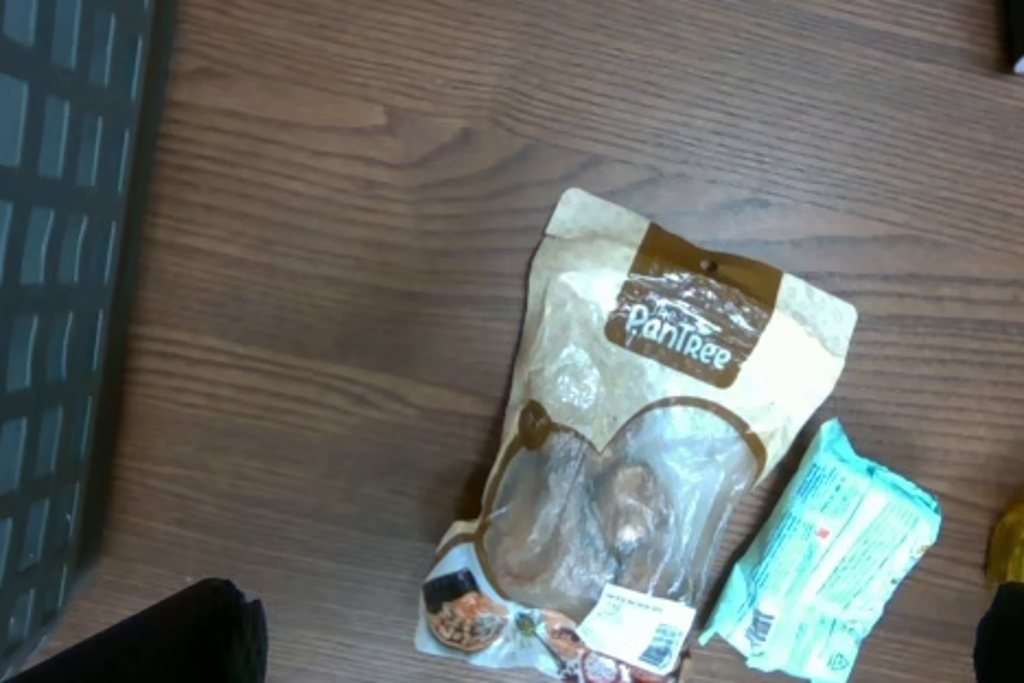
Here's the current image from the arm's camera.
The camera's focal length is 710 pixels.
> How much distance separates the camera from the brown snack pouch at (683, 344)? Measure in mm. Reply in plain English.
Roughly 337 mm.
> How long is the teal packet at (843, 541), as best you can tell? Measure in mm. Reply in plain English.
Around 116 mm long.
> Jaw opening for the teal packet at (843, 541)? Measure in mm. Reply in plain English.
Best guess: 70 mm.
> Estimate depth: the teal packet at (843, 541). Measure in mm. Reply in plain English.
Close to 339 mm.
